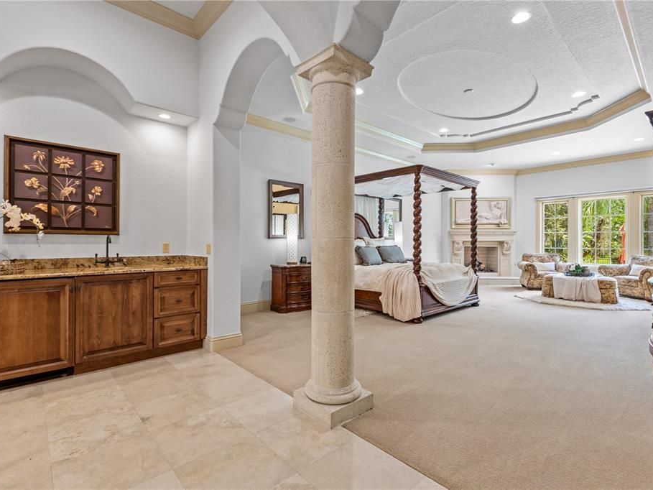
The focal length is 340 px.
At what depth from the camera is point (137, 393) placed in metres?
2.63

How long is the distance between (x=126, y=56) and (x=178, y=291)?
237cm

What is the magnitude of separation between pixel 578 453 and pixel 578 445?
0.09 m

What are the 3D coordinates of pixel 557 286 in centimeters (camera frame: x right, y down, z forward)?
(459, 82, 663)

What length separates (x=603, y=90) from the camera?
4671 millimetres

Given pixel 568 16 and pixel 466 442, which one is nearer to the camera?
pixel 466 442

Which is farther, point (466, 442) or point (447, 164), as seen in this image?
point (447, 164)

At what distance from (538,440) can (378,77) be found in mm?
4253

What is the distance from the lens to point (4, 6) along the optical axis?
2839 millimetres

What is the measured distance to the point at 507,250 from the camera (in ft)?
30.0

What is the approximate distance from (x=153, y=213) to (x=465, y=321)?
4393mm

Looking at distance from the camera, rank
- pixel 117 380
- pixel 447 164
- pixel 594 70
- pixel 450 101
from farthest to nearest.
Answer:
1. pixel 447 164
2. pixel 450 101
3. pixel 594 70
4. pixel 117 380

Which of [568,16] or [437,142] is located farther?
[437,142]

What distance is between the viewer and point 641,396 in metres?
2.47

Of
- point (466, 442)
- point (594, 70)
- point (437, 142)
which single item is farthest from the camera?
point (437, 142)

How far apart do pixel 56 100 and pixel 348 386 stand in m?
3.76

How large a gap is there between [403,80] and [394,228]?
405 cm

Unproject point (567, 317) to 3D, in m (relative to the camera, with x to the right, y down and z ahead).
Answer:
(3.68, 1.11, 5.10)

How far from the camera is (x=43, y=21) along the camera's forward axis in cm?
299

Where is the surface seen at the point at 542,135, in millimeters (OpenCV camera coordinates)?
(4155, -2112, 6445)

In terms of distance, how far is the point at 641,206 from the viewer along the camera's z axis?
7378 mm

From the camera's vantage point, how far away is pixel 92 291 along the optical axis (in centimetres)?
303

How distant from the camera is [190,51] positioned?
3.84 metres
